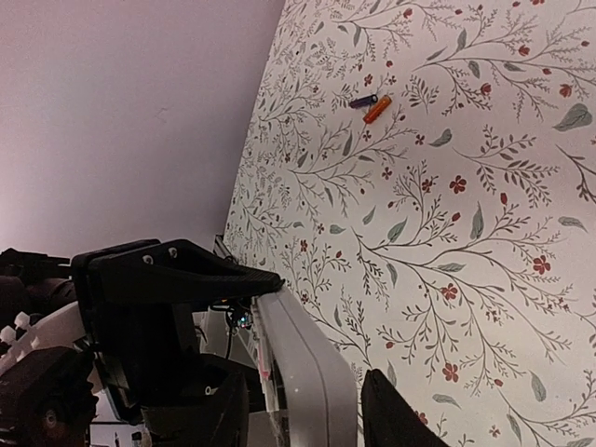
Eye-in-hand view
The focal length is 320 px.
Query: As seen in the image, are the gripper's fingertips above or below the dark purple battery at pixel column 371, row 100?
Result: The gripper's fingertips appear below the dark purple battery at pixel column 371, row 100 in the image.
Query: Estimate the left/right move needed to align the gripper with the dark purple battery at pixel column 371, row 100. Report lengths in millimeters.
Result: 87mm right, more or less.
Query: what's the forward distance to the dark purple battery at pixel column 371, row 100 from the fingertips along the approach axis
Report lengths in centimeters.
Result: 32.6cm ahead.
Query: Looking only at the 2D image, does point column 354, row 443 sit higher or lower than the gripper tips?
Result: Point column 354, row 443 is lower in the 2D image.
